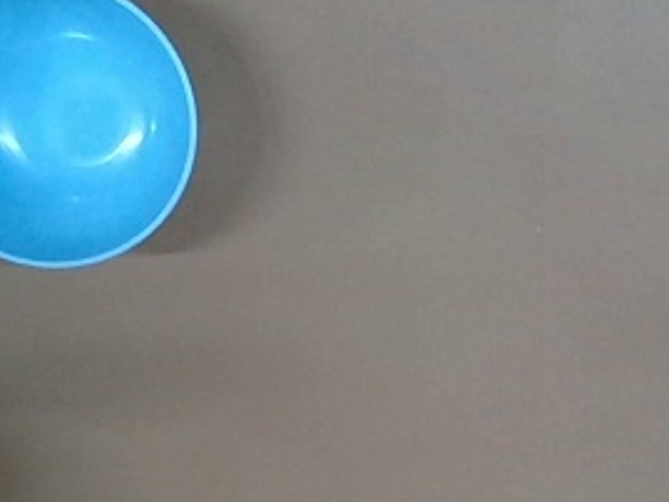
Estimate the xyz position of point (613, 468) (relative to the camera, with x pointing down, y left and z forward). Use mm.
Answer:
(124, -159, 543)

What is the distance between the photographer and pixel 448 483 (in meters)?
0.54

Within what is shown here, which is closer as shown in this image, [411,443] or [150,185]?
[150,185]

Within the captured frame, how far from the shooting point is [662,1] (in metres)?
0.48

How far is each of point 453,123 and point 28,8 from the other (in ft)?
0.70

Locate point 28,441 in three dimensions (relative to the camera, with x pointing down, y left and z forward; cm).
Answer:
(10.4, 16.7, 53.5)

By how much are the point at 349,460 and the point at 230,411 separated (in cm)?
7.2

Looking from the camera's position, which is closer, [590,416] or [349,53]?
[349,53]

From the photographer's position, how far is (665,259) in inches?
20.30

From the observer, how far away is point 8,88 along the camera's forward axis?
48.2 cm

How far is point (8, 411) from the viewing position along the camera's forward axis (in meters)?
0.53

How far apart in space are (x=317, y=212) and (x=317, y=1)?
0.354ft

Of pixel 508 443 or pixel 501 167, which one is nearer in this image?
pixel 501 167

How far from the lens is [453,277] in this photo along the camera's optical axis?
517 mm

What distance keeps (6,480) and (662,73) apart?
1.370ft

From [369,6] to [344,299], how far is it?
0.504 feet

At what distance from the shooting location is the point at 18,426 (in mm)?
533

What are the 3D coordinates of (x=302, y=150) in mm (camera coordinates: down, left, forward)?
(-52, 16, 501)

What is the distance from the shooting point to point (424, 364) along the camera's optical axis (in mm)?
527

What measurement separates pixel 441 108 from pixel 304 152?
74 millimetres

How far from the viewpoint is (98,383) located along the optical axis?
0.53 m
